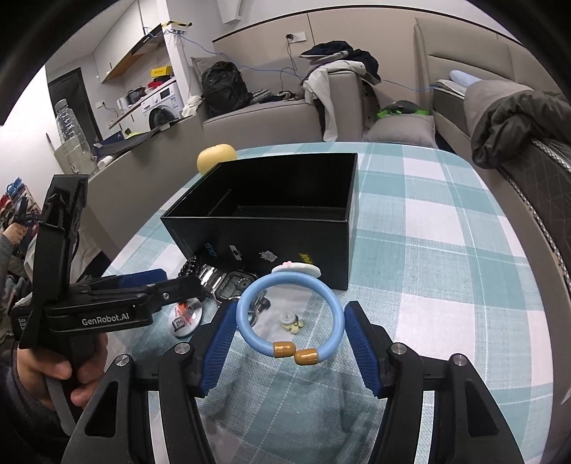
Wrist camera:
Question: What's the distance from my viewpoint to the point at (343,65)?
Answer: About 89.7 centimetres

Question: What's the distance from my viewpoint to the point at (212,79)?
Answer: About 118.4 centimetres

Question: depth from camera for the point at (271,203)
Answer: About 28.3 centimetres

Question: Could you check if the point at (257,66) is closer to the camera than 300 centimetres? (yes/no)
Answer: Yes

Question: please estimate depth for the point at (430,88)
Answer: About 104.8 centimetres

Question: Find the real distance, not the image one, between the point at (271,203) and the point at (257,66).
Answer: About 187.4 centimetres

